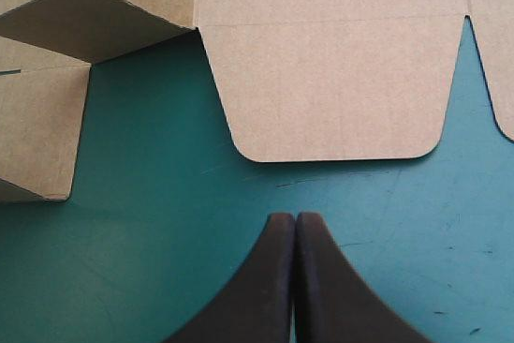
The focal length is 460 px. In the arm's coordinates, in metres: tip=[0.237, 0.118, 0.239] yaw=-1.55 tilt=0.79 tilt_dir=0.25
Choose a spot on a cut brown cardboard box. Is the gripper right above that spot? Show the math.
Cut brown cardboard box: at (329, 22)
Going straight down, the gripper lands at: (350, 288)
Gap right in the image ≈ -0.007 m
Gap up in the image ≈ 0.176 m
Image right, in the arm's axes = (cos(yaw), sin(yaw)) = (cos(-1.55), sin(-1.55)) = (0.021, -1.000)
Image up, in the arm's axes = (-sin(yaw), cos(yaw)) = (1.000, 0.021)
Move = gap right * image right + gap up * image up = -0.007 * (0.021, -1.000) + 0.176 * (1.000, 0.021) = (0.176, 0.011) m
New position = tip + move = (0.237, 0.118) + (0.176, 0.011) = (0.413, 0.129) m
Distance to move = sqrt(0.176^2 + 0.011^2) = 0.176 m
Lined up (within 0.02 m)? 0.176 >= 0.02, so no
